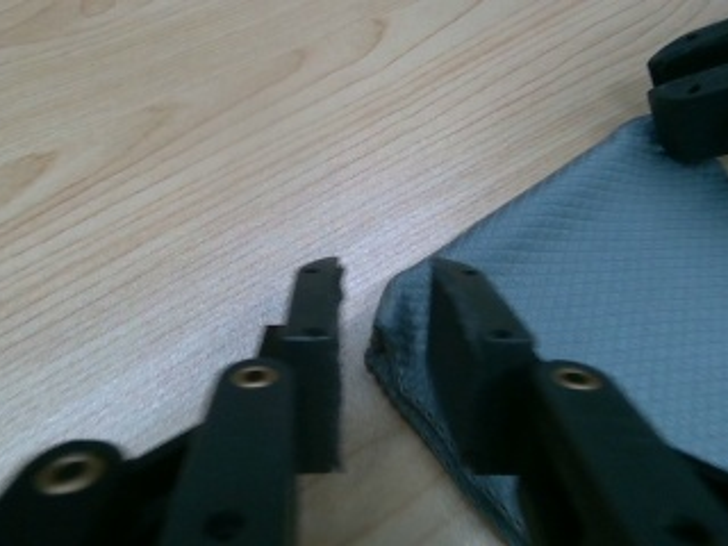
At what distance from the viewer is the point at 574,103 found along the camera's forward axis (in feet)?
0.543

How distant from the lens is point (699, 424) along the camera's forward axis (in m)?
0.096

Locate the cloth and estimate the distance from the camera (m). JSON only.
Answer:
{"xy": [649, 274], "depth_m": 0.116}

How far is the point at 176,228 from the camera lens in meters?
0.124

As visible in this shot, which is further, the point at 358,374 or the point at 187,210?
the point at 187,210

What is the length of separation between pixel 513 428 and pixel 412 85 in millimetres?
121

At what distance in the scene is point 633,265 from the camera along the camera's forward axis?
117 millimetres

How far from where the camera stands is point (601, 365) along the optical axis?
100 millimetres

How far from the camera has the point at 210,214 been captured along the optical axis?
127 millimetres

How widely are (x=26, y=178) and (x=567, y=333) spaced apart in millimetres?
138

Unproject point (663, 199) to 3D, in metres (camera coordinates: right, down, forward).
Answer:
(0.079, -0.020, 0.134)

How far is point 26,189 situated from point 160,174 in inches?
1.35

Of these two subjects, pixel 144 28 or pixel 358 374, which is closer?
pixel 358 374

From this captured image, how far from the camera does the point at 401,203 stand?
137 mm

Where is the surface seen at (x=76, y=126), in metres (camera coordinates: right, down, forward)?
(-0.082, -0.042, 0.136)

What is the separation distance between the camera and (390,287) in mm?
104

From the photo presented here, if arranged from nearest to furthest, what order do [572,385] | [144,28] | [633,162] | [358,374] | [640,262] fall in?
1. [572,385]
2. [358,374]
3. [640,262]
4. [633,162]
5. [144,28]

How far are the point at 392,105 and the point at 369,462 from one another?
106 millimetres
